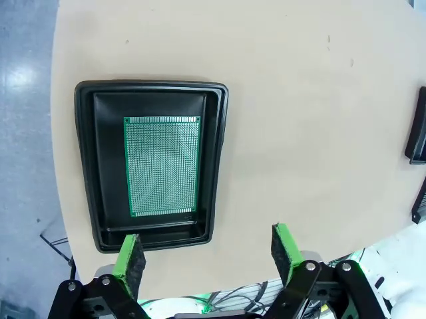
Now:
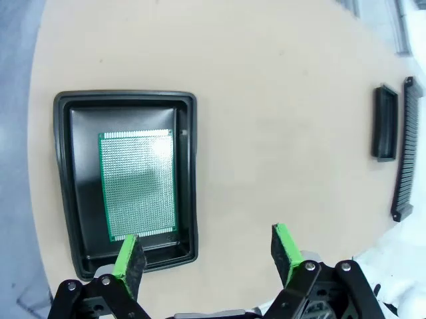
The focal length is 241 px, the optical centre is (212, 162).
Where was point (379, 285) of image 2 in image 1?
[382, 278]
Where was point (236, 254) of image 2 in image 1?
[249, 236]
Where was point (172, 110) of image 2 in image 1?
[201, 98]
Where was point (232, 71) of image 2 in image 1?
[272, 57]
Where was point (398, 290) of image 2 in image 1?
[398, 289]
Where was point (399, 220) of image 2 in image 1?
[417, 222]
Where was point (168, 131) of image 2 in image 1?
[196, 118]
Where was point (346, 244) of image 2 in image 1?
[359, 237]
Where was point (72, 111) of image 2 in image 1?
[95, 96]
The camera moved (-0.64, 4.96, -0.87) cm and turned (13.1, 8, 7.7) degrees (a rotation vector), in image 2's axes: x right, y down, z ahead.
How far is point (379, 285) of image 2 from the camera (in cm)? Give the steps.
Match in image 1: (382, 278)
Lens distortion: too large to triangulate
Depth by eye ≈ 67.8 cm
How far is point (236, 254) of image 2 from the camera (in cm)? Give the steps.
Match in image 1: (249, 236)
Lens distortion: too large to triangulate
Depth by eye ≈ 33.1 cm
